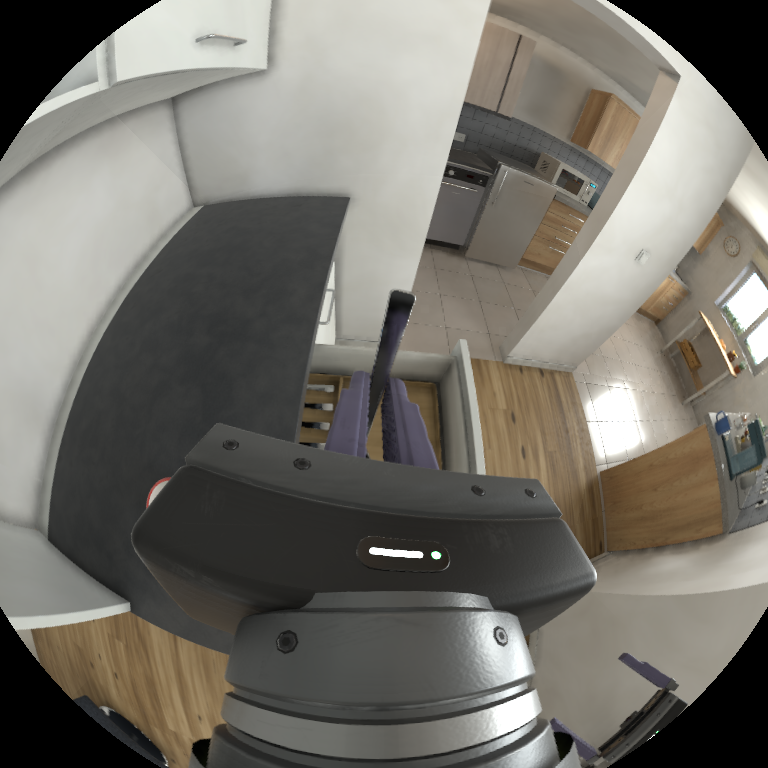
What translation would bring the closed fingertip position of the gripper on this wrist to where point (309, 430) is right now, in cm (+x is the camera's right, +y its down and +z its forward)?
(-14.8, 9.2, 34.7)

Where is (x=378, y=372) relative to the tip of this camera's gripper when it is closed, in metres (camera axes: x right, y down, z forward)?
(0.002, -0.012, -0.012)

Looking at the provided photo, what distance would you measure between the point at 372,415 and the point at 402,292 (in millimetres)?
91

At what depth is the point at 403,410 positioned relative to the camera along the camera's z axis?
5.34 inches

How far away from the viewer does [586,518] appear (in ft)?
3.95

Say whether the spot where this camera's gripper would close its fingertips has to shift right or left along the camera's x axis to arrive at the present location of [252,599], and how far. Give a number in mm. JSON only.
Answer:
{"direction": "left", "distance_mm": 16}

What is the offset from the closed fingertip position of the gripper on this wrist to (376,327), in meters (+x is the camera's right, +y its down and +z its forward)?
(-0.035, -0.310, 1.238)

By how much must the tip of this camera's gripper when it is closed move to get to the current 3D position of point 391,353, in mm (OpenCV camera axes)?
(11, -24, -20)

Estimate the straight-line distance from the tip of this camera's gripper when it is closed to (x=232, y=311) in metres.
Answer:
0.44

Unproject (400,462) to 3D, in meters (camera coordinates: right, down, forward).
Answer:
(0.006, 0.029, 0.096)

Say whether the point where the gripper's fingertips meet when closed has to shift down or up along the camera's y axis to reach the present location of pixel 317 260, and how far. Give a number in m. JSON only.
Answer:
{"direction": "up", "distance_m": 0.292}

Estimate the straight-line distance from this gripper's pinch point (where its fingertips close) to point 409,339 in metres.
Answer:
1.51

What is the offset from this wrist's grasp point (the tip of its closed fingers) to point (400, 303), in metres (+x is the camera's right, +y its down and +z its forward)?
(0.015, -0.051, -0.037)

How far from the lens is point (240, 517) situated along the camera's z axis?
0.04 metres

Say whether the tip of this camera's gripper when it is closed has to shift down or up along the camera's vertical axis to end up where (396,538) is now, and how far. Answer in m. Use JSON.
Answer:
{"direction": "down", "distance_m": 0.028}

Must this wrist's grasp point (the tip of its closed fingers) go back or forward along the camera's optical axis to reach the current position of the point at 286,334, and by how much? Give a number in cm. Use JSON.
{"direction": "forward", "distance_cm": 26.8}

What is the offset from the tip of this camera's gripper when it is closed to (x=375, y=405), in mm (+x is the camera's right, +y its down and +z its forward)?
(0, 11, 3)

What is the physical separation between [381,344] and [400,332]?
0.55 inches

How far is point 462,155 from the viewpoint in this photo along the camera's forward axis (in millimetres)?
1583
